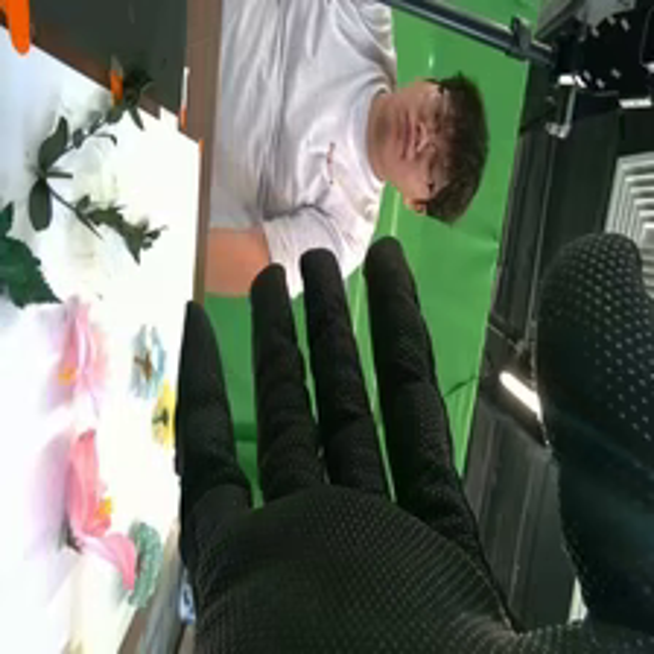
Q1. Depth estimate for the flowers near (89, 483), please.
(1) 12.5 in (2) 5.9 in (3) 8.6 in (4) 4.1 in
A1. (3) 8.6 in

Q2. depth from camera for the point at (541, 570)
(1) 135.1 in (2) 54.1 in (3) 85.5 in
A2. (3) 85.5 in

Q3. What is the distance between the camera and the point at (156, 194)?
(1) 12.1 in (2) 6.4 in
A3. (1) 12.1 in

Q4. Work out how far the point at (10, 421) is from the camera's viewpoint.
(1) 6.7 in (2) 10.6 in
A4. (1) 6.7 in

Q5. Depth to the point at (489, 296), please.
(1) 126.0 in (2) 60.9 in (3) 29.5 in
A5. (2) 60.9 in

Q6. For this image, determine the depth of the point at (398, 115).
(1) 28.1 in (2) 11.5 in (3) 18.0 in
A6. (1) 28.1 in

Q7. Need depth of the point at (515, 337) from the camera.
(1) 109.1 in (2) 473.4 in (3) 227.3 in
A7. (1) 109.1 in

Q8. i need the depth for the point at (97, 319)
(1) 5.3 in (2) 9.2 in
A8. (2) 9.2 in

